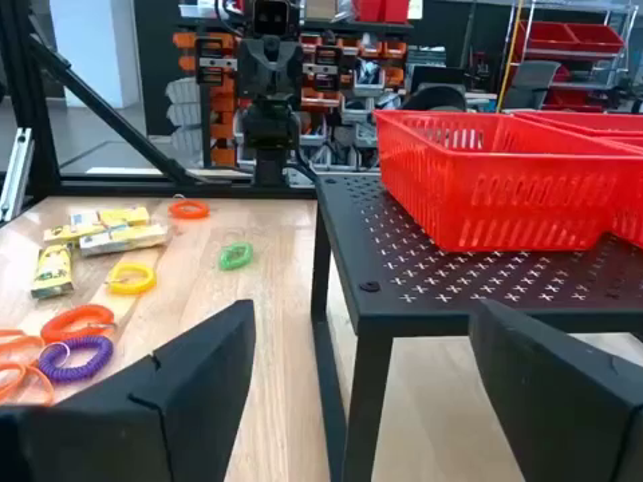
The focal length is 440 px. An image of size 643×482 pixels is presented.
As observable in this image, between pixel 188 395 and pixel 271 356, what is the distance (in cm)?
30.2

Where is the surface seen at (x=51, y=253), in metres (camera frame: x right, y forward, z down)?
(-0.292, 0.464, 0.014)

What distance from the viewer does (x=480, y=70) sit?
4.038 metres

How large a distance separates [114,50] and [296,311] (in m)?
4.400

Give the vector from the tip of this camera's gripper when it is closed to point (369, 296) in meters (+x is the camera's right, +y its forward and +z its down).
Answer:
(0.011, 0.080, 0.005)

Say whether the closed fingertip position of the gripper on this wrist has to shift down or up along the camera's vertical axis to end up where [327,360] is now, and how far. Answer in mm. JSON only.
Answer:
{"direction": "down", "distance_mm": 79}

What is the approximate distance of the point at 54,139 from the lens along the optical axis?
694 mm

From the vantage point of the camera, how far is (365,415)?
20.0cm

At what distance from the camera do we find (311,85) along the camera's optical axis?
2.304 metres

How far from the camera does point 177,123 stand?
2776 millimetres

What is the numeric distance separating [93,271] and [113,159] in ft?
10.050

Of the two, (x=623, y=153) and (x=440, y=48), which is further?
(x=440, y=48)

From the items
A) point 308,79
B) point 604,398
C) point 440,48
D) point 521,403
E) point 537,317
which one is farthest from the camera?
point 440,48

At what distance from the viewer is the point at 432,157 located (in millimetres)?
219

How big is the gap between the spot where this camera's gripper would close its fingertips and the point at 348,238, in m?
0.139

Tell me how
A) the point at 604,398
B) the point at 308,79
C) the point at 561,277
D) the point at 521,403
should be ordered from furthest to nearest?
the point at 308,79 → the point at 561,277 → the point at 521,403 → the point at 604,398

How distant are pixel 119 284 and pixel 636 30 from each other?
17.323ft

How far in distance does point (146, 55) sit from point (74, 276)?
3784mm

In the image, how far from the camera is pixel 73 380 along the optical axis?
319mm

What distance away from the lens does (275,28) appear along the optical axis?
545 millimetres

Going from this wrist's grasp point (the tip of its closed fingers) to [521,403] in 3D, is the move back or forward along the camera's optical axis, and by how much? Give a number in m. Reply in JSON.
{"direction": "back", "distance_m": 0.026}

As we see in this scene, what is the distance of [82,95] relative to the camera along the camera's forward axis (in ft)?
2.120

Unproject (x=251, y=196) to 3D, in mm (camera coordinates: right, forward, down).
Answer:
(-119, 734, -76)

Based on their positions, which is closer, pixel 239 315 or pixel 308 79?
pixel 239 315

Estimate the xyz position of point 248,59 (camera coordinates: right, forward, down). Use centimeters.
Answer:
(-8.8, 52.3, -21.9)

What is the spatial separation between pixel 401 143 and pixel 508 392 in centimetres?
20.3
